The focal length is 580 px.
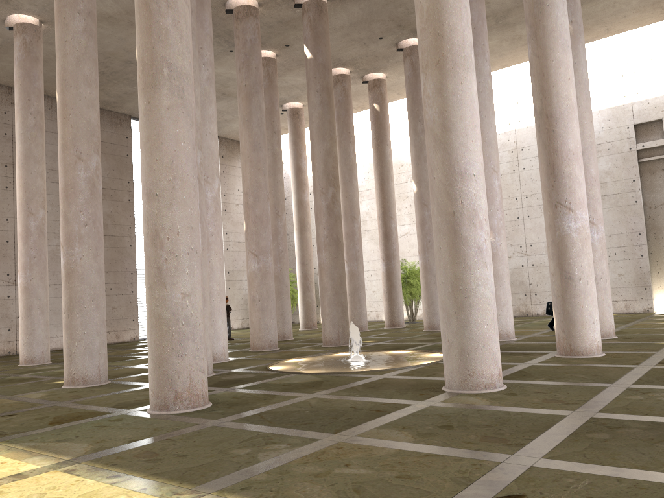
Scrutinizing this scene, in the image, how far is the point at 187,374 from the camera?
7.79 metres

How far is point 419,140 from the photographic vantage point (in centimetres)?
2058

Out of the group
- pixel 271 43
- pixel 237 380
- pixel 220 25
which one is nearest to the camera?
pixel 237 380

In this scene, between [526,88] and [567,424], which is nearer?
[567,424]

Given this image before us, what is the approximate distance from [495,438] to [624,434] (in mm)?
1134

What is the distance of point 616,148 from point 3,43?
2274 centimetres

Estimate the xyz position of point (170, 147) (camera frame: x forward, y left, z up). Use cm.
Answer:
(801, 224, 141)

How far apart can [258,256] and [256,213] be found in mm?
1250

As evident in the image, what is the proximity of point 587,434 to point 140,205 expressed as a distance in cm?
2507

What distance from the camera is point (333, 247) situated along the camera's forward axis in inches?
653

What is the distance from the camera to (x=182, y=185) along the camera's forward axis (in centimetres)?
804

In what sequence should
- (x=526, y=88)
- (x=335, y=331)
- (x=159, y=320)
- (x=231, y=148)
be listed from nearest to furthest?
(x=159, y=320)
(x=335, y=331)
(x=526, y=88)
(x=231, y=148)

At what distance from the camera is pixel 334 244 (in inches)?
653

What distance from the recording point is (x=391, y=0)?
18.0m

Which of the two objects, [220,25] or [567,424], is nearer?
[567,424]

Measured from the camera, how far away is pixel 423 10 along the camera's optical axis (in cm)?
838

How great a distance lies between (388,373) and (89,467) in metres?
5.90

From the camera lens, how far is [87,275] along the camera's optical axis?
1120 centimetres

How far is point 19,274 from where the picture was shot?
1690 cm

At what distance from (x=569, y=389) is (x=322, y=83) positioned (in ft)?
39.6

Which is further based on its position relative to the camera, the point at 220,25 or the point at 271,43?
the point at 271,43

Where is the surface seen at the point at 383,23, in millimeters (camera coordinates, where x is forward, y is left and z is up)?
(19470, -1745, 7629)

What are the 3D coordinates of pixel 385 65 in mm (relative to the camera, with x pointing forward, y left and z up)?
(23023, -2142, 7360)
